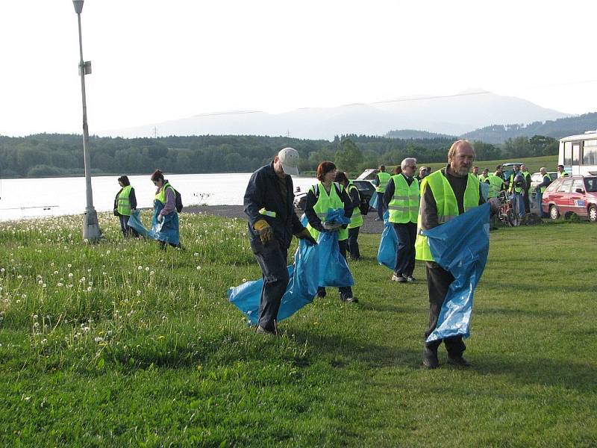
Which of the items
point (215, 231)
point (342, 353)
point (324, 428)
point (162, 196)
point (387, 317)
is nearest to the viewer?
point (324, 428)

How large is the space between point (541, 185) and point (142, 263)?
21.2 meters

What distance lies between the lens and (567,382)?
5.95 m

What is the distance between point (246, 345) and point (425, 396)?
1.87m

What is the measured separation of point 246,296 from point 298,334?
2.47 feet

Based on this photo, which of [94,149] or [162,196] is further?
[94,149]

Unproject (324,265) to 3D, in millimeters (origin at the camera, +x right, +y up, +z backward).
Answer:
(357, -558, -9297)

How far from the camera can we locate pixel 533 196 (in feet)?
101

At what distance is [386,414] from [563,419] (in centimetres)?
129

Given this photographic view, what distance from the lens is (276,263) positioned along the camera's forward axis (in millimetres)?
7348

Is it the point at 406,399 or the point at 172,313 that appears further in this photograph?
the point at 172,313

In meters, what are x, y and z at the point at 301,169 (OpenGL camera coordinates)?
(0.31, 5.12, -64.44)

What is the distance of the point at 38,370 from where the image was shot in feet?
19.2

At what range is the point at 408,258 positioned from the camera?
11961 millimetres

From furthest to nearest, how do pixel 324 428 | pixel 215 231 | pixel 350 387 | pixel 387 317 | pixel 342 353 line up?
pixel 215 231 → pixel 387 317 → pixel 342 353 → pixel 350 387 → pixel 324 428

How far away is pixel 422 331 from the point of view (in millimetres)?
8164

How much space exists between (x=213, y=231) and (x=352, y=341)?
11.7m

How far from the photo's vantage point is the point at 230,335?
701 cm

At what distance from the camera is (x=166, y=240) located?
14.4 meters

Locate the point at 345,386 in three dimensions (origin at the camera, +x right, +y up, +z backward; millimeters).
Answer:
(417, -1427, -6066)

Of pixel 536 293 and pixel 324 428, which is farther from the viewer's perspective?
pixel 536 293

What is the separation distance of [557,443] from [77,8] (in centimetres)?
1723

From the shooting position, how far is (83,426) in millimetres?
4707
